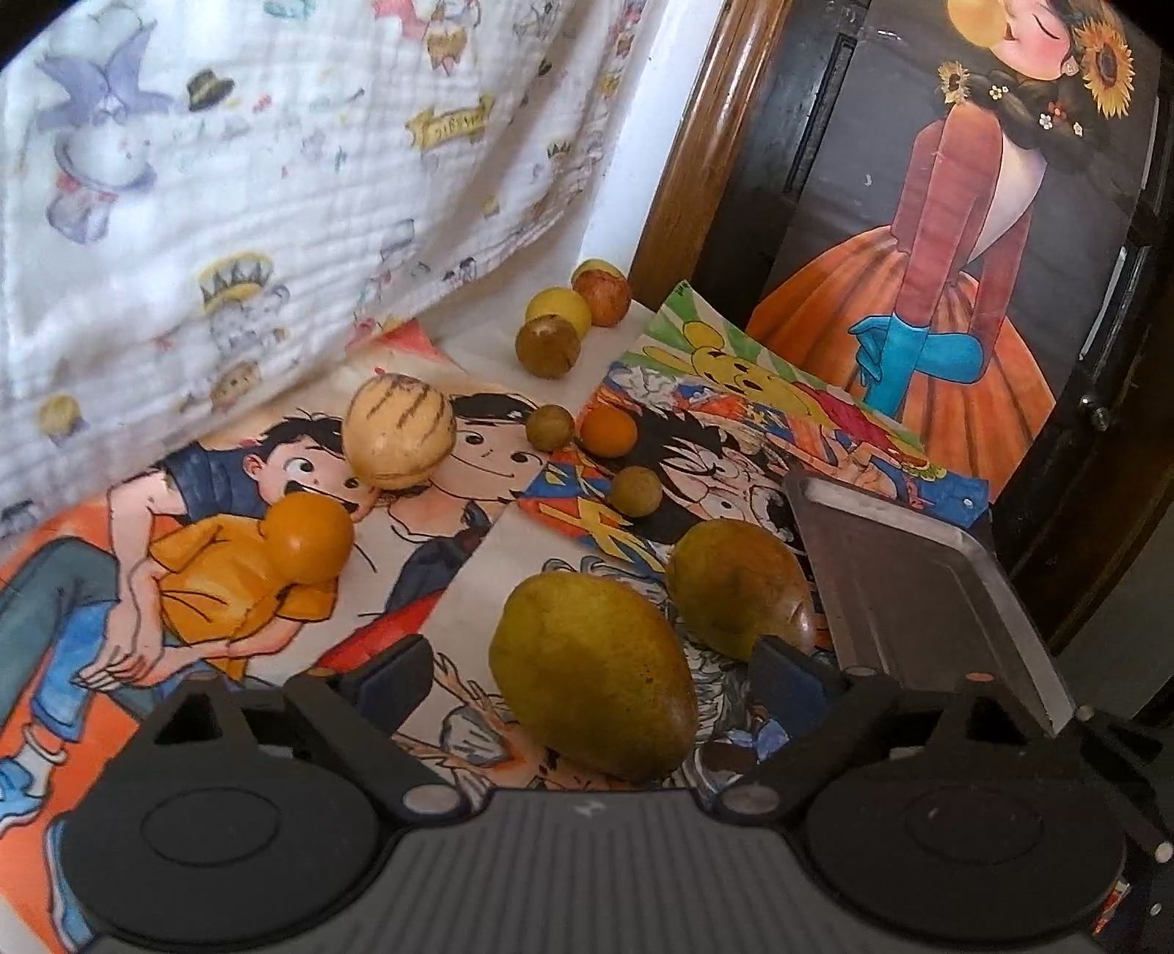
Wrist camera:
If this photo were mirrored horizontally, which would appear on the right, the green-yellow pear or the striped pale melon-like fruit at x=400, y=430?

The striped pale melon-like fruit

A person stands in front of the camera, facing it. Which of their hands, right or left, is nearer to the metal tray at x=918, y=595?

Left

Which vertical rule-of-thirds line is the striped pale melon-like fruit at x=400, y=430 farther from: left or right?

Right

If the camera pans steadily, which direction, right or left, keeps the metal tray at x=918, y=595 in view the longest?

Right

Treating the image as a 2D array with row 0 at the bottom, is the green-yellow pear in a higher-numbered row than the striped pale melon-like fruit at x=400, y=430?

No

